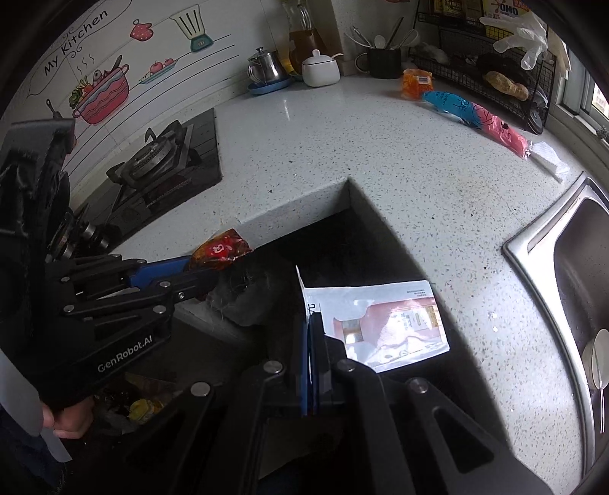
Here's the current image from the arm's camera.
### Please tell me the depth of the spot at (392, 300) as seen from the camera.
about 13.8 cm

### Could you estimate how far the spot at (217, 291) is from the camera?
about 49.4 cm

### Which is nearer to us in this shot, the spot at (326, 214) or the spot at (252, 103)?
the spot at (326, 214)

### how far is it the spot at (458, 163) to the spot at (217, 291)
about 50.8 cm

